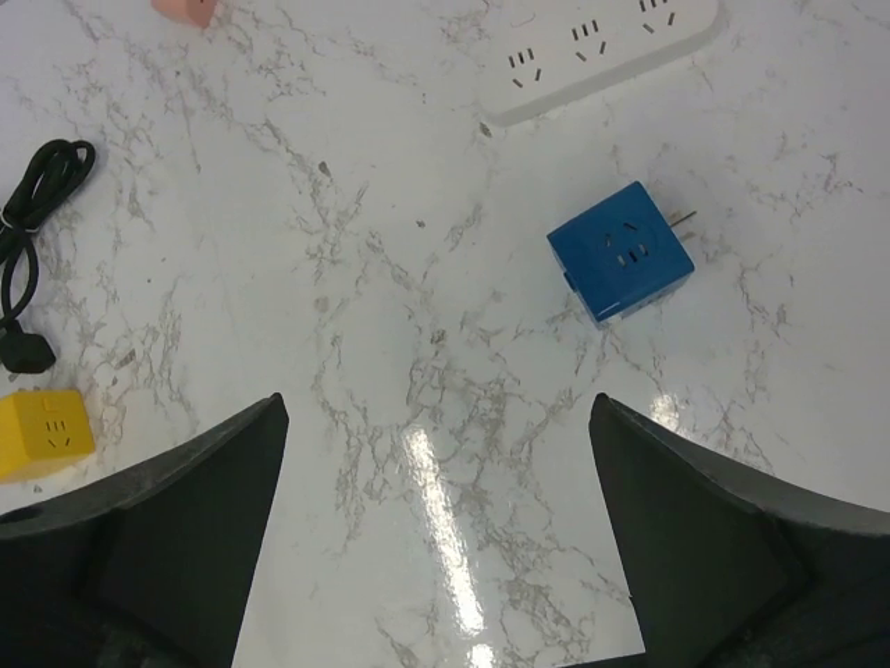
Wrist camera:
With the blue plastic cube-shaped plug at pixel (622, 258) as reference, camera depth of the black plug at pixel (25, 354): farther.
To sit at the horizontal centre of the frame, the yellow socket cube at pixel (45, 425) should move right.
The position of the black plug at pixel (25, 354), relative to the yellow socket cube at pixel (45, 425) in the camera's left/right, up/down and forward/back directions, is 0.038 meters to the left, 0.056 meters up and 0.029 meters forward.
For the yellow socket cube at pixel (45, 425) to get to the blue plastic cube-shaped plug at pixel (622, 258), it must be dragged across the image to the right.
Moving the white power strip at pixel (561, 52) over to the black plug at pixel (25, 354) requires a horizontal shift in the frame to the left.
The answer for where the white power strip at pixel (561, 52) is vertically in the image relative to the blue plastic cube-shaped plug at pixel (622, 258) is up.
